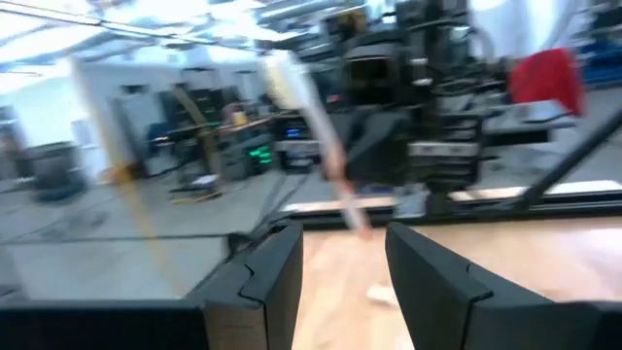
(1) What distance separates the spot at (x=582, y=290) from the camera? Use a full sentence.
Solution: Seen from the camera, the spot at (x=582, y=290) lies at a depth of 38.4 centimeters.
(2) If I'm looking through this camera, how far away is the spot at (x=572, y=38)? Use a full sentence.
Solution: The distance from the camera to the spot at (x=572, y=38) is 436.8 centimeters.
(3) Depth ordering question: the spot at (x=579, y=37) in front of the spot at (x=508, y=135) relative to the camera?
Solution: no
